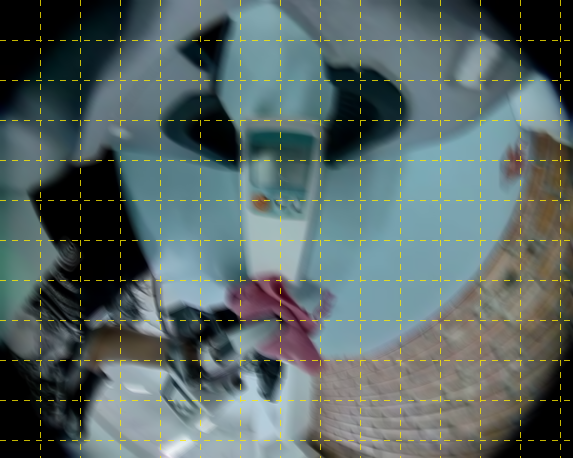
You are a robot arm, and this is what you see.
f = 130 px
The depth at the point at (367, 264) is 0.142 m.
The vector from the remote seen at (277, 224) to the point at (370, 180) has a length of 0.085 m.
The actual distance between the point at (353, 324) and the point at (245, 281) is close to 0.233 m.
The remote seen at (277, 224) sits 0.107 m from the camera.
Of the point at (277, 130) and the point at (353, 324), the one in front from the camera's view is the point at (277, 130).
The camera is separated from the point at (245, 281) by 0.177 m.
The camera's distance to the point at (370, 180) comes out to 0.097 m.
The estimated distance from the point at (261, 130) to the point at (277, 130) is 0.010 m.
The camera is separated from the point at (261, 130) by 0.074 m.
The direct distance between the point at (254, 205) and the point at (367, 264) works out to 0.140 m.
